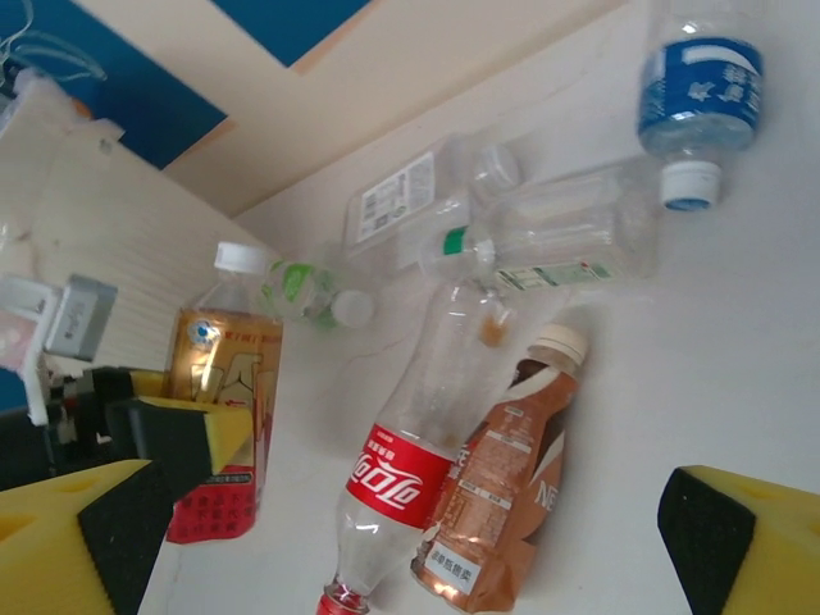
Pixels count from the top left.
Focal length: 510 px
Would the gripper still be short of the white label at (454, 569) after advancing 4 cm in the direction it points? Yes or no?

yes

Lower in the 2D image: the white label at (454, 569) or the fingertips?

the white label at (454, 569)

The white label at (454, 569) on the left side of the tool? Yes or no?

no

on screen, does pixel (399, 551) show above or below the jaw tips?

below

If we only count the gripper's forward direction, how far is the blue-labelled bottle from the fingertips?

23.3 cm

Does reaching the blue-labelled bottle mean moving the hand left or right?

right

